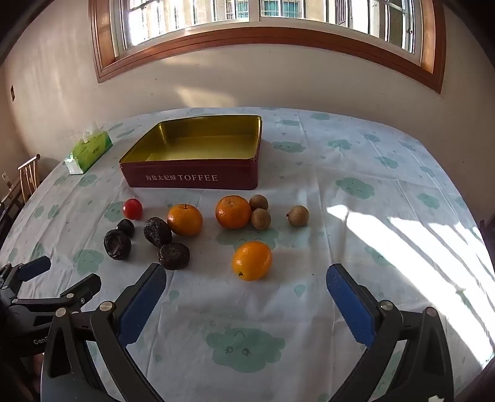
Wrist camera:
Operator: How far apart are the green tissue box at pixel (88, 151) and the oval orange fruit at pixel (252, 260) in real space, point to point? Reply in plain English.
Robot: The green tissue box at pixel (88, 151) and the oval orange fruit at pixel (252, 260) are 49.6 cm apart.
Operator: Depth to the red tomato at pixel (133, 209), please. Reply in plain English.
Robot: The depth at the red tomato at pixel (133, 209) is 23.1 cm.
Operator: Hey, how wide's the oval orange fruit at pixel (252, 260)? Reply in plain English.
Robot: From the image, the width of the oval orange fruit at pixel (252, 260) is estimated at 3.8 cm.
Operator: The red tomato at pixel (133, 209) is how far from the empty red toffee tin at pixel (192, 177)? Reply in plain English.
Robot: From the empty red toffee tin at pixel (192, 177) to the red tomato at pixel (133, 209) it is 9.6 cm.
Operator: camera to the empty red toffee tin at pixel (192, 177) distance pls
Reply in plain English.
Robot: In camera coordinates, the empty red toffee tin at pixel (192, 177) has a depth of 26.4 cm.
Operator: Depth-wise, which is further back, the green tissue box at pixel (88, 151) or the oval orange fruit at pixel (252, 260)? Reply in plain English.
Robot: Between the green tissue box at pixel (88, 151) and the oval orange fruit at pixel (252, 260), the one lying at greater depth is the green tissue box.
